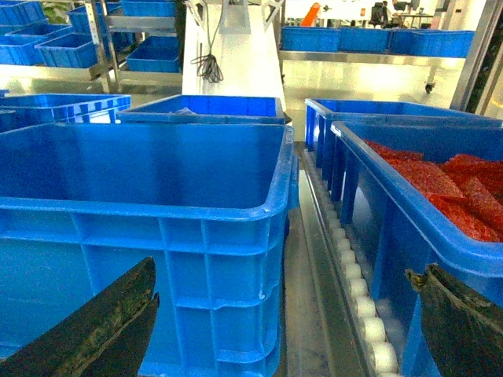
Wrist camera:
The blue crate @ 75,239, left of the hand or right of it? left
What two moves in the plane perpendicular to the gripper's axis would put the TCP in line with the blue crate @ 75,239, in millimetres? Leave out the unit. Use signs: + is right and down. -133, 65
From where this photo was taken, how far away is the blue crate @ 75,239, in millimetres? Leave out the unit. 215
